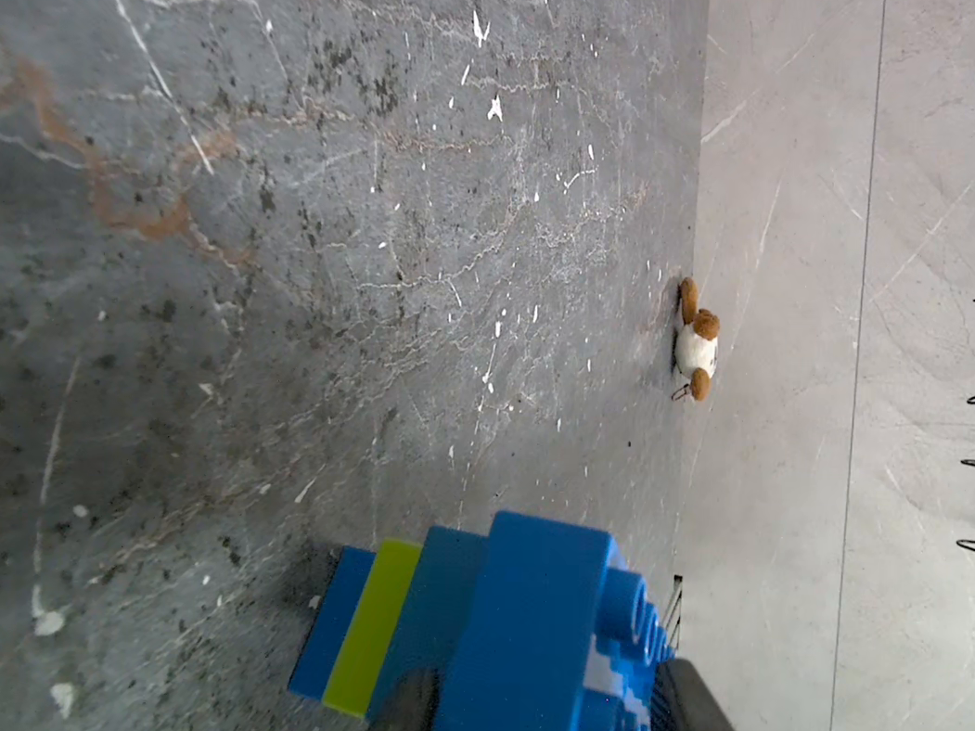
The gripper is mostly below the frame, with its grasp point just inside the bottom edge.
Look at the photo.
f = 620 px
**Which way and how far, on each of its three axes, should the hand travel to reach the blue block seen at x=515, y=653? (in cm) Reply in plain English.**
To get to the blue block seen at x=515, y=653: 0.5 centimeters left, 0.5 centimeters up and 0.5 centimeters forward.

